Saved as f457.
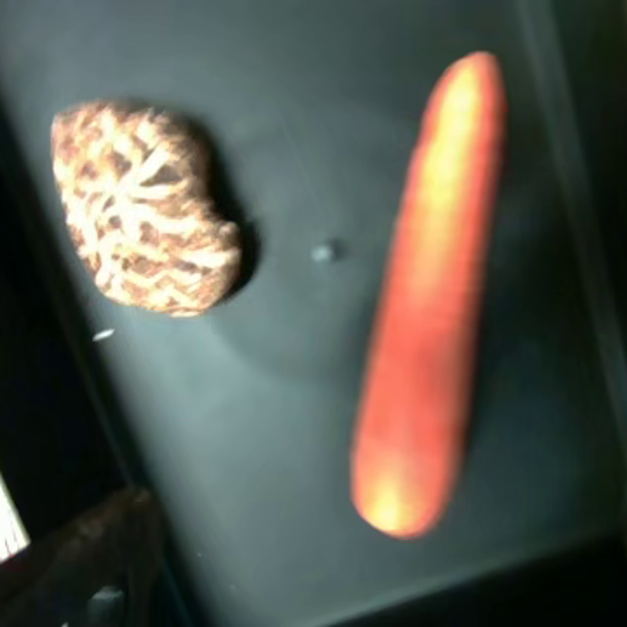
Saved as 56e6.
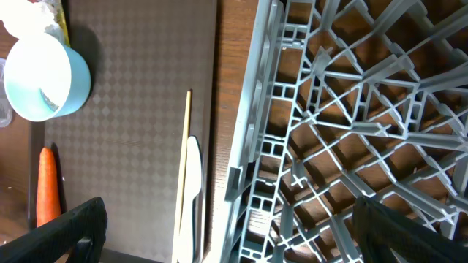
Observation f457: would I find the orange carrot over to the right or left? right
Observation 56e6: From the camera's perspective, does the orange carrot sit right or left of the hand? left
